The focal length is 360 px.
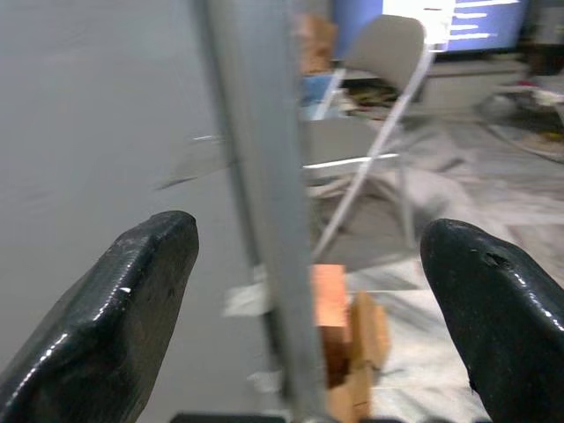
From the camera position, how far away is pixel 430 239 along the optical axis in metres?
0.10

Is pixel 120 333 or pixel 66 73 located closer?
pixel 120 333

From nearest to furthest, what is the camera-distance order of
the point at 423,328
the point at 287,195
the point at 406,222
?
1. the point at 287,195
2. the point at 423,328
3. the point at 406,222

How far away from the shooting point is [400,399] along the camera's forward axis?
0.85m

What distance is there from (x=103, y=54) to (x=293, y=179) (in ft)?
0.42

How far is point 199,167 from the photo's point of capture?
0.22 m

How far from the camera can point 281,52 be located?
0.19m

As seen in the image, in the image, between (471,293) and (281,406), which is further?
(281,406)

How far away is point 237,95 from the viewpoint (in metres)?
0.20

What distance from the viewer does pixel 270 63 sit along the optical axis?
0.20 metres

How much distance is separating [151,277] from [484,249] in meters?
0.07

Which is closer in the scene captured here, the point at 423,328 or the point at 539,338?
the point at 539,338

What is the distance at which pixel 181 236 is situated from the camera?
8.8 cm

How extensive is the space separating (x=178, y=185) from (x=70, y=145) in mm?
67

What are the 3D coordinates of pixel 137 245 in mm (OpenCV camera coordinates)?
(-30, 7, 72)

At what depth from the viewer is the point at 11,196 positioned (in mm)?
238

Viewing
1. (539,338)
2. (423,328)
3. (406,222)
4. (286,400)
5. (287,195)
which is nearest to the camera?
(539,338)

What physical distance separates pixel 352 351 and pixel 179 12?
89.3cm

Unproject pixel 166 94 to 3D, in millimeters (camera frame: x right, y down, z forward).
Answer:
(-66, -64, 198)

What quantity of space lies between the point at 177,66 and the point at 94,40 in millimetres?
42

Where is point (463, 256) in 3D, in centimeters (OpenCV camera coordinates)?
(4.1, 1.1, 8.2)

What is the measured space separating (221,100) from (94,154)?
0.09 m

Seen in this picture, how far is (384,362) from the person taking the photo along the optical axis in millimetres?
926
